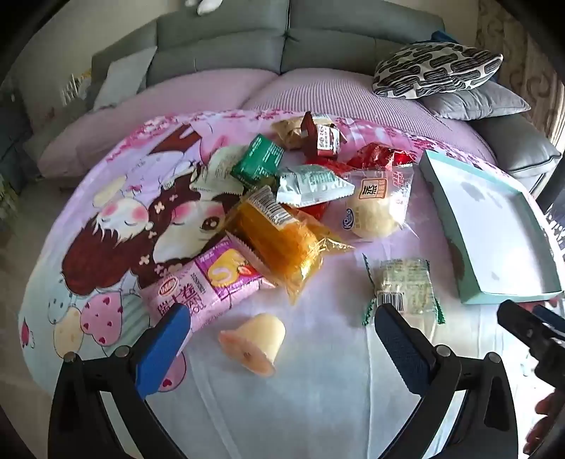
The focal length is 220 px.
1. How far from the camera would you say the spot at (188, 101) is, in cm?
The depth is 34.2 cm.
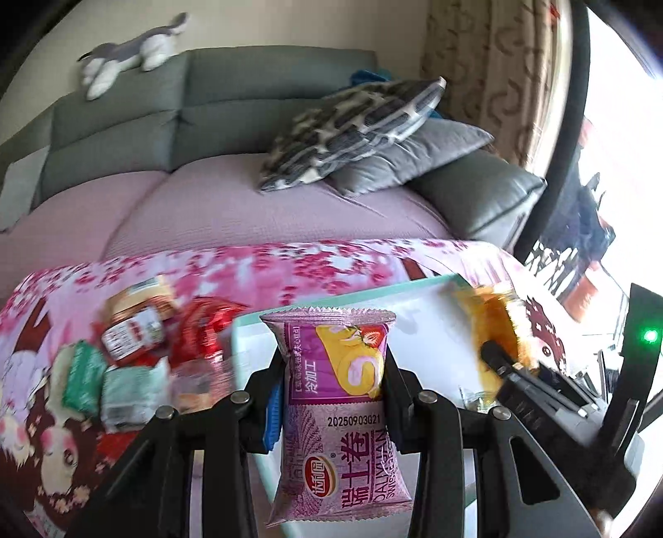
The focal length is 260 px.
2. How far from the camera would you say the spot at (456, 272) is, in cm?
The depth is 37.1 cm.
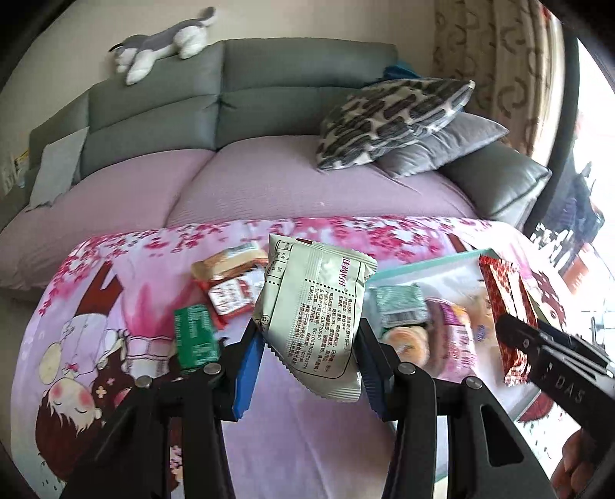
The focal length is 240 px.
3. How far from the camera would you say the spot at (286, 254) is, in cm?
The depth is 11.4 cm.
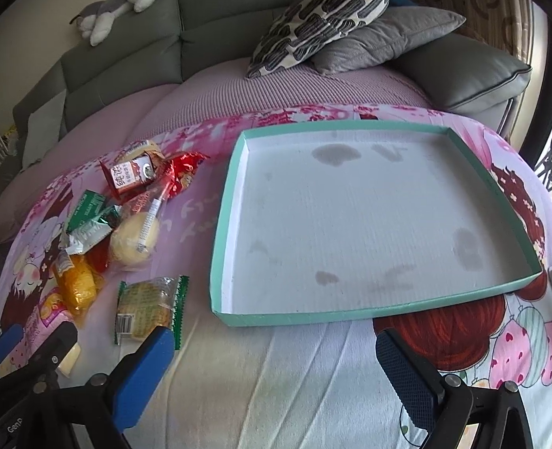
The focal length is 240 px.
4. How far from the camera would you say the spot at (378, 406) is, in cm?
The depth is 11.6 cm.
